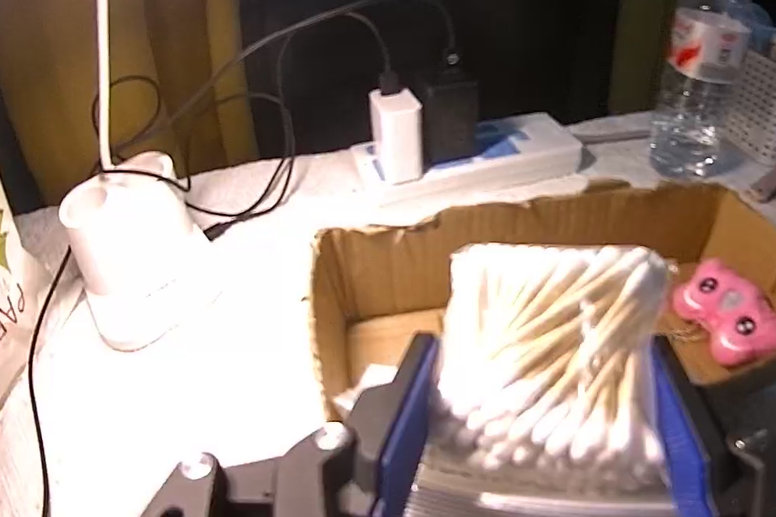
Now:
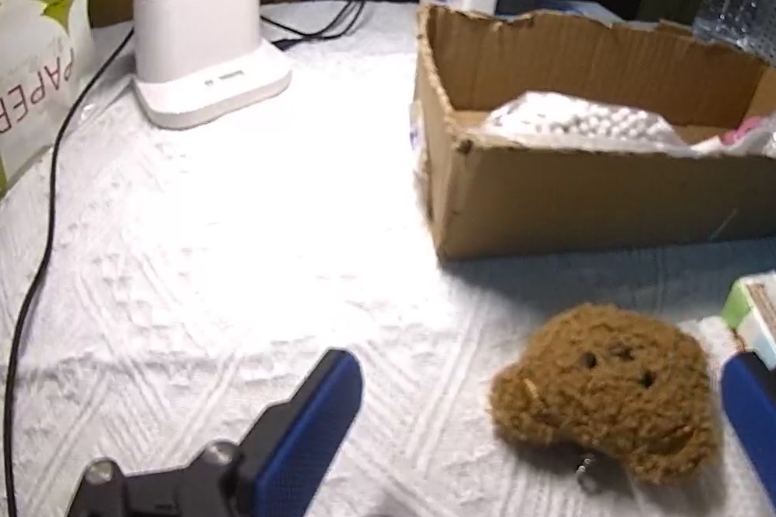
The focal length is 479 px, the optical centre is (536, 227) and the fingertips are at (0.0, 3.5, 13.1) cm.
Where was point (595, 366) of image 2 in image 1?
out of view
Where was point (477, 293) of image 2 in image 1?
out of view
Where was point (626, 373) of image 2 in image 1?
out of view
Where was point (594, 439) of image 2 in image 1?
out of view
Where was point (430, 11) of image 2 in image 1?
[324, 235]
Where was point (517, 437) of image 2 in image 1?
out of view
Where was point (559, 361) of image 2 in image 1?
out of view
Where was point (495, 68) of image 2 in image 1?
[410, 271]
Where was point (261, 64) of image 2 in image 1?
[192, 271]
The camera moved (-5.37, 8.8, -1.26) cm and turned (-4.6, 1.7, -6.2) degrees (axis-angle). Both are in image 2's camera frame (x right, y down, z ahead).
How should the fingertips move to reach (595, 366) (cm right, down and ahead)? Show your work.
Match in image 1: out of view, so can't triangulate
Estimated depth ≈ 14.3 cm
Right of the camera ≈ 1.8 cm
Down from the camera ≈ 4.3 cm
Offset = (right, down, depth) - fingertips = (1.8, 4.3, 14.3) - (0.0, 3.5, 13.1) = (1.8, 0.8, 1.2) cm
Between the fingers? maybe
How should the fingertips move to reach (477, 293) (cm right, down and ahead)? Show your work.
Match in image 1: out of view, so can't triangulate
Estimated depth ≈ 19.2 cm
Right of the camera = (x - centre x) * depth / focal length = (477 - 536) * 19.2 / 479 = -2.4 cm
Down from the camera = (y - centre y) * depth / focal length = (293 - 227) * 19.2 / 479 = 2.6 cm
Offset = (right, down, depth) - fingertips = (-2.4, 2.6, 19.2) - (0.0, 3.5, 13.1) = (-2.4, -0.9, 6.1) cm
Between the fingers? no
